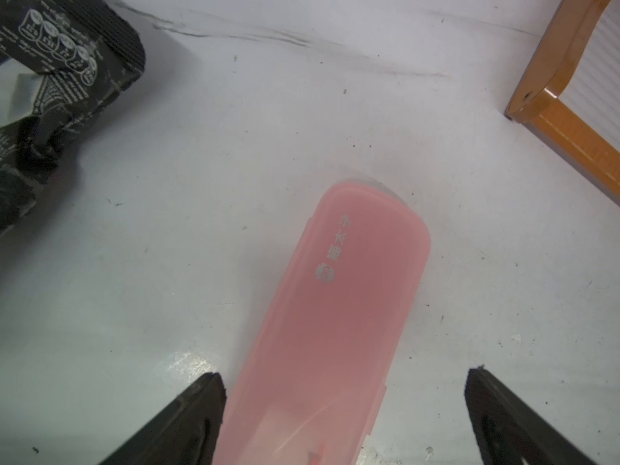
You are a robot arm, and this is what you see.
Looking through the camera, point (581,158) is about 6.5 inches away.
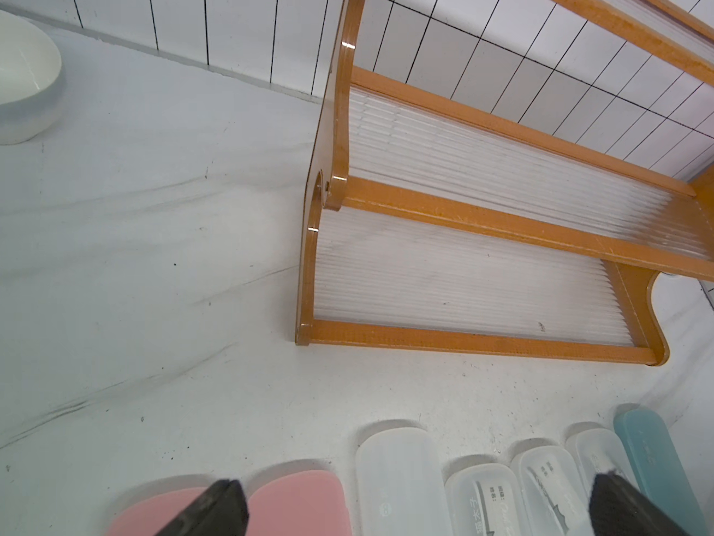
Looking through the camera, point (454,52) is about 20.2 inches away.
